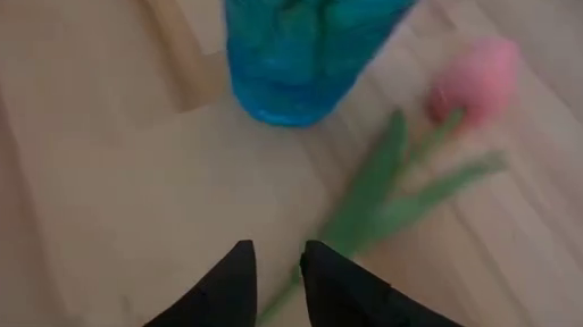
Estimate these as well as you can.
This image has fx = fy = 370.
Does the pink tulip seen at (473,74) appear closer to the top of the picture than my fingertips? yes
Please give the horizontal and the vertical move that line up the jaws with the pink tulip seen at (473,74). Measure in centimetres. right: 10.0 and up: 4.7
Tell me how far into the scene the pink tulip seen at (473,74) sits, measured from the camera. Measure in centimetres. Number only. 18.1
